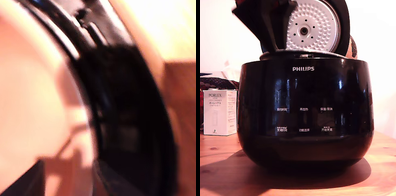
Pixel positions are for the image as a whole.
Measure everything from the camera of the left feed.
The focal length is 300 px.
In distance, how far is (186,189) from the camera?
349mm

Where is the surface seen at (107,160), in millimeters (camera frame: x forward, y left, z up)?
(153, -5, -31)

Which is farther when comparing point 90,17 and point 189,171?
point 189,171

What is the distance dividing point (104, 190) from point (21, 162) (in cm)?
14.1

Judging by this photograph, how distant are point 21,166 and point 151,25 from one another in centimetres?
18.7

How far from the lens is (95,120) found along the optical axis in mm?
150

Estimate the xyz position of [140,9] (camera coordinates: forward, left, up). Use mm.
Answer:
(310, -41, 88)

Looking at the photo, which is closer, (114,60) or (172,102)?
(114,60)

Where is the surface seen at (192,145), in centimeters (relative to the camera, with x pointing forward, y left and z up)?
(33.7, -9.8, -5.0)

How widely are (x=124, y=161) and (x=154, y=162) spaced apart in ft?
0.04

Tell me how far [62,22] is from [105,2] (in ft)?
0.07

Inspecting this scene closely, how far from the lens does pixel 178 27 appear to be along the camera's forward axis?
310 mm

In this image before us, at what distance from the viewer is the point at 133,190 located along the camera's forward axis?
102 millimetres

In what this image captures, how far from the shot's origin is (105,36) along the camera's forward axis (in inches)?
5.57

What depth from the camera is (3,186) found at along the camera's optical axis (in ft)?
0.75

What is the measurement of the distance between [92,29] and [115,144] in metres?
0.06

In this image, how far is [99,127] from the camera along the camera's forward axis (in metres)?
0.15

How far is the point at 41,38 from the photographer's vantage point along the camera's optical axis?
0.13 meters

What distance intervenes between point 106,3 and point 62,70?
0.120 ft

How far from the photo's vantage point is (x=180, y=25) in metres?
0.31

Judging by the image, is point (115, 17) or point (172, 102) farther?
point (172, 102)
